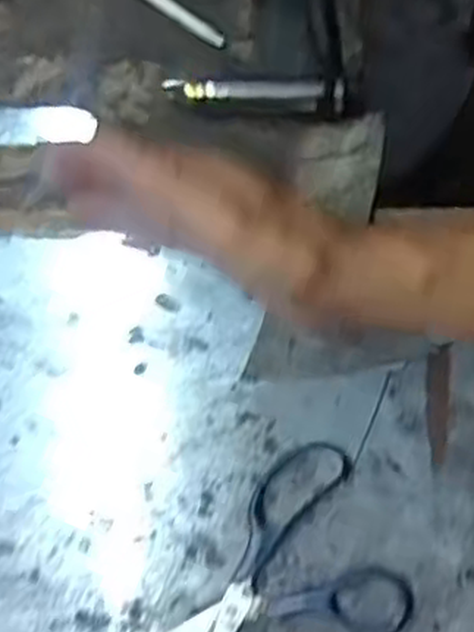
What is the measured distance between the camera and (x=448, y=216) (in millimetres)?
509

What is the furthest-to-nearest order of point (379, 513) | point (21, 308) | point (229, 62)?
1. point (229, 62)
2. point (21, 308)
3. point (379, 513)

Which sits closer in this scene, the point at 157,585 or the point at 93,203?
the point at 157,585

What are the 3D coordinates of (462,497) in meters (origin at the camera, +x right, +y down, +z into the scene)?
(0.131, 0.105, 0.472)

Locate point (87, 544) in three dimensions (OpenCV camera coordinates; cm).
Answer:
(-8.9, 13.6, 49.4)

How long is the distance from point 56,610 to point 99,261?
21.4 cm

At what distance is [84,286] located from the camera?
53.5cm

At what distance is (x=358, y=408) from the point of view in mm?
492

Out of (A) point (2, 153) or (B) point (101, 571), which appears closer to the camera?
(B) point (101, 571)

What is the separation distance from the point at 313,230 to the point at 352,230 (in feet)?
0.06

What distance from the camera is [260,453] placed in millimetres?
495

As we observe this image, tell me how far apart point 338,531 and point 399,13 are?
0.64 metres

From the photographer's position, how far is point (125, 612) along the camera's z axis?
0.48 m

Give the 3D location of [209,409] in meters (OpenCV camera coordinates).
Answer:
(-0.017, 0.057, 0.504)

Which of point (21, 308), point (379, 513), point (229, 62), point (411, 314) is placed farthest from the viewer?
point (229, 62)

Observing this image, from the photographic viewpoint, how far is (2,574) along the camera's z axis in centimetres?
49.4

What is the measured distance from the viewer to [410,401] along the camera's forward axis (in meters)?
0.49

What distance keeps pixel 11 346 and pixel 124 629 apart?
187mm

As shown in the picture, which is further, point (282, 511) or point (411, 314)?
point (282, 511)

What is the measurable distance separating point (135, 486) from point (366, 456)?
13.9cm

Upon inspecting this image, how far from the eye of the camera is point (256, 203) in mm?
355

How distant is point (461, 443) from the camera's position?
1.569 ft

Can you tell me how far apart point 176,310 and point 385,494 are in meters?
0.17
